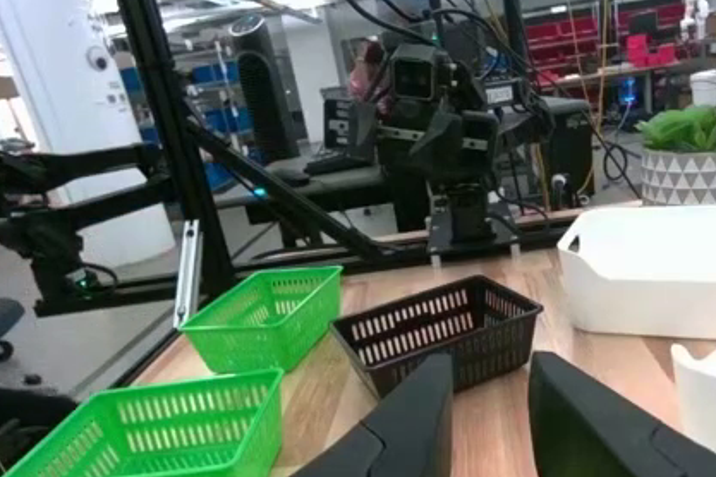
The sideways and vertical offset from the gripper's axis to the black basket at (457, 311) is 0.011 metres to the right and 0.166 metres down.
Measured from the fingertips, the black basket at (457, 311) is 0.443 metres away.
